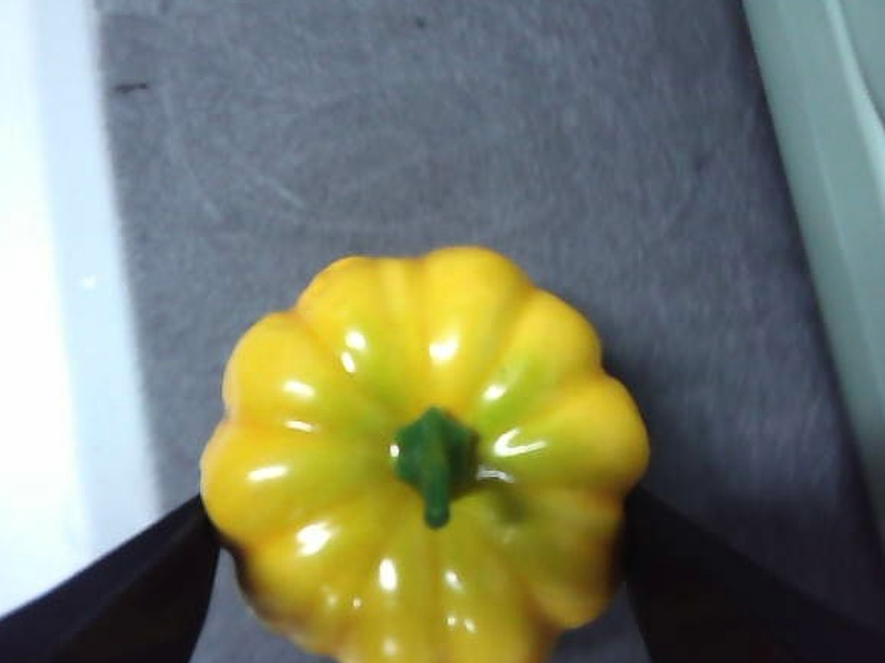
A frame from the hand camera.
How far is the pumpkin from where the picture was taken in mm? Answer: Maybe 95 mm.
From this photo, how wide is the pumpkin in mm? Answer: I'd say 67 mm.
